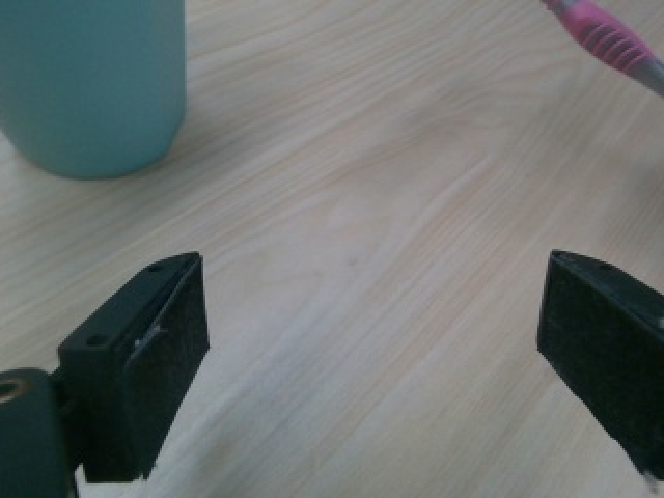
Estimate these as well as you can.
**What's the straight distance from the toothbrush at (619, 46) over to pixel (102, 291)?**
around 8.0 in

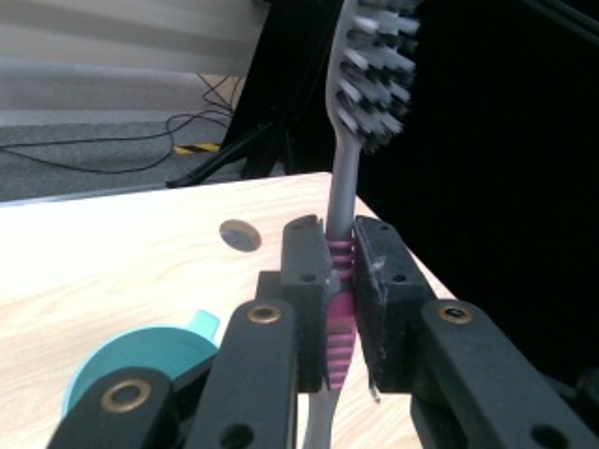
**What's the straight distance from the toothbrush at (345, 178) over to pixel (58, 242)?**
around 13.2 in

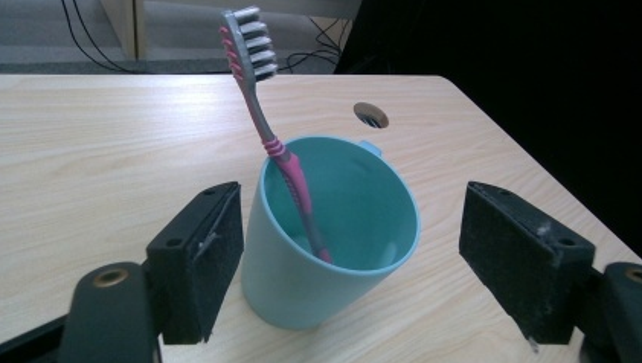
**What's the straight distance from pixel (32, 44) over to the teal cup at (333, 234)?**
around 57.9 in

